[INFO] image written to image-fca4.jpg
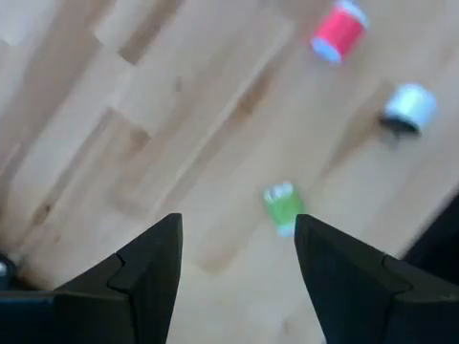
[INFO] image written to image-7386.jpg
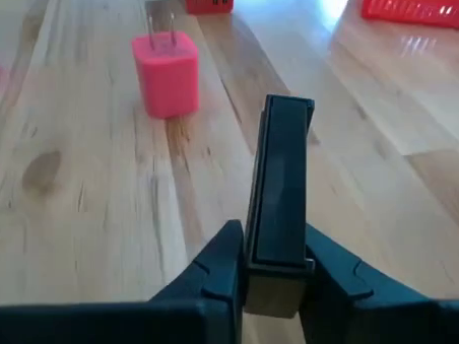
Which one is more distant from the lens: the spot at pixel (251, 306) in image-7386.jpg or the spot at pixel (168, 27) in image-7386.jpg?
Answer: The spot at pixel (168, 27) in image-7386.jpg.
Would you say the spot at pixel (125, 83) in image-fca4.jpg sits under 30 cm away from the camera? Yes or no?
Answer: Yes.
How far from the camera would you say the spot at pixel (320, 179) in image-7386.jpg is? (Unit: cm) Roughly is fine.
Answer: 17 cm.
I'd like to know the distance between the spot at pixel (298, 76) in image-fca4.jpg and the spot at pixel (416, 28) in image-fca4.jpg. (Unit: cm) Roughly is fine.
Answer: 12 cm.
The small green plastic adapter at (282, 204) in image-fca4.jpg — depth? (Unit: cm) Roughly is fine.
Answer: 29 cm.
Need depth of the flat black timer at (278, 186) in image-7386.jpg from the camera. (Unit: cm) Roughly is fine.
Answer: 9 cm.
